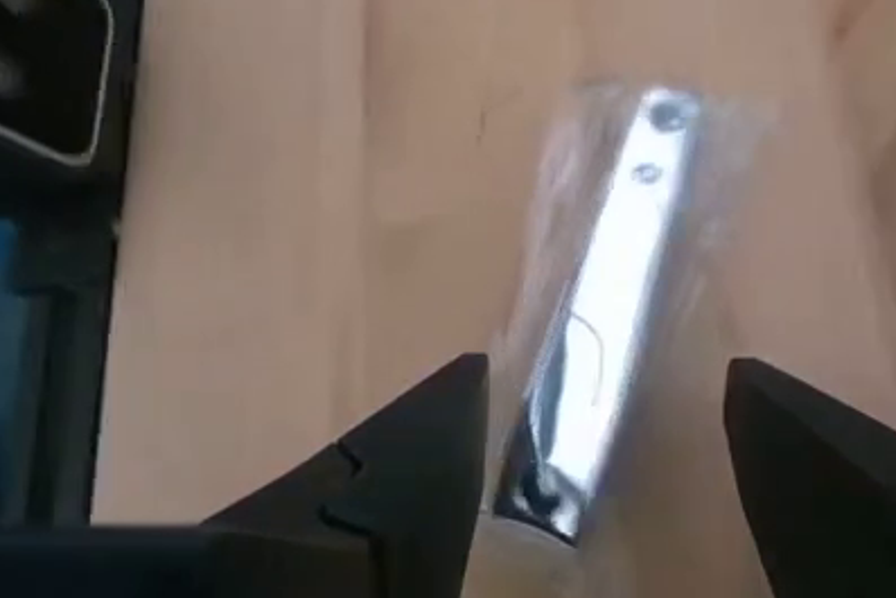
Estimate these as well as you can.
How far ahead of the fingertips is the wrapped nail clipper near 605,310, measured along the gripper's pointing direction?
I'd say 0.017 metres.
